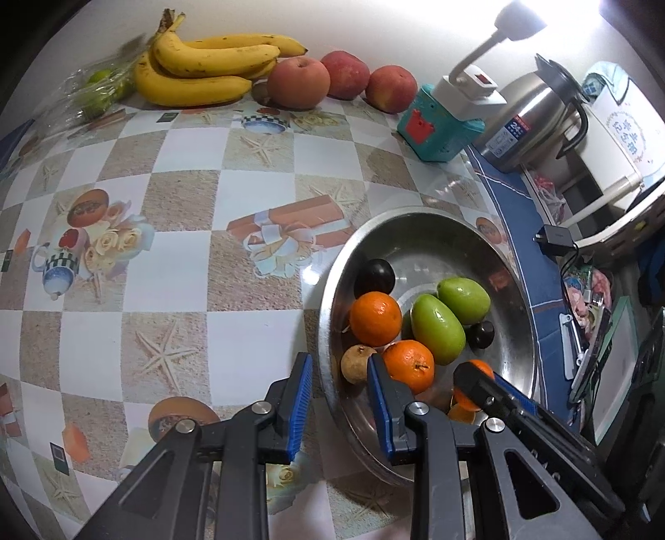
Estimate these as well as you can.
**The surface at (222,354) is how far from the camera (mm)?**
~149 millimeters

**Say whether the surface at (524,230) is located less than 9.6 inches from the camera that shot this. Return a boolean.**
false

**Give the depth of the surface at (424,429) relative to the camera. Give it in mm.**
~65 millimeters

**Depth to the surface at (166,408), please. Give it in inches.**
~4.9 inches

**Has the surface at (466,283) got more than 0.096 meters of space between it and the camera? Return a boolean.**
true

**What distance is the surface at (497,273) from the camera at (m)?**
~0.229 meters

